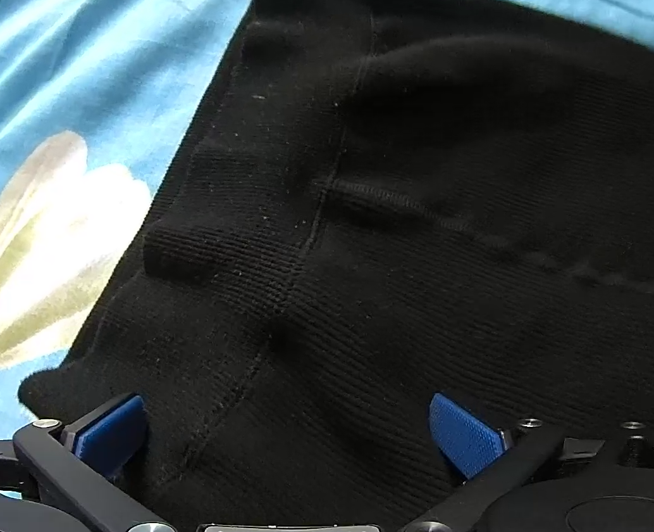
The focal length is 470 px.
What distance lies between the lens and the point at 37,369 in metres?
0.158

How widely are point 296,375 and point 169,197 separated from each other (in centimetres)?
9.3

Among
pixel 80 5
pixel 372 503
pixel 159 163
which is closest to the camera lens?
pixel 372 503

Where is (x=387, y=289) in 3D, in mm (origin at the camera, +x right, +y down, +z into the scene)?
(21, 8, 161)

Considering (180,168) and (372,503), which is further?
(180,168)

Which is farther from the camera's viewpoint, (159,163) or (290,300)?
(159,163)

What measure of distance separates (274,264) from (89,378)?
78 millimetres

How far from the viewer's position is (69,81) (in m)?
0.215

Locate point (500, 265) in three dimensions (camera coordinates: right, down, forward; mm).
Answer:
(64, -1, 165)

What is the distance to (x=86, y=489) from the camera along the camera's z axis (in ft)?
0.222

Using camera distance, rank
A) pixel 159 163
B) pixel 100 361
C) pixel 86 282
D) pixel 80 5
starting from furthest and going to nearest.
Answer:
1. pixel 80 5
2. pixel 159 163
3. pixel 86 282
4. pixel 100 361

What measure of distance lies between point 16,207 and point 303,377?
0.167m

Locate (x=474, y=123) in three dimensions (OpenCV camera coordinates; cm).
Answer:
(6.4, -6.1, 18.9)

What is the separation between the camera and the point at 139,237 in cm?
18.1

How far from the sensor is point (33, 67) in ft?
0.736

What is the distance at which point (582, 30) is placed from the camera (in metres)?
0.207

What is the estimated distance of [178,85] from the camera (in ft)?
0.705

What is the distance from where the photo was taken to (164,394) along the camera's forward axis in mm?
144

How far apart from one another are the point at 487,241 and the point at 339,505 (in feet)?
0.352

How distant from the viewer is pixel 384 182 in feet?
0.603

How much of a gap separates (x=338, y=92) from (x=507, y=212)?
0.088 metres

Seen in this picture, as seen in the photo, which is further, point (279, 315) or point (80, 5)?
point (80, 5)

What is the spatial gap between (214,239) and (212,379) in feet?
0.167
